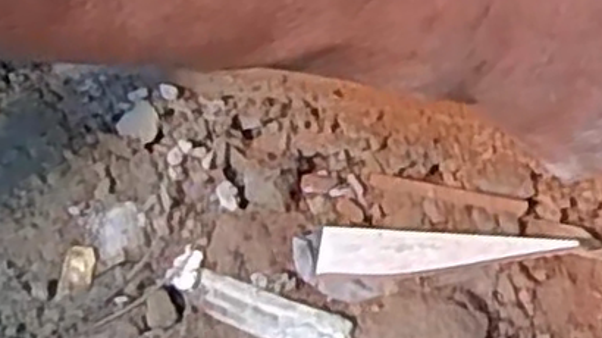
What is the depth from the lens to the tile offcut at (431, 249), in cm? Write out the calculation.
Edges: (318, 240), (578, 249)
True size across the line of sight ≈ 11.6 cm
Size in pixels = √((578 - 318)² + (249 - 240)²) = 260 px
Focal length ≈ 950 px
Distance from the camera = focal length · true size / size in pixels = 950 · 11.6 / 260 = 42.4 cm
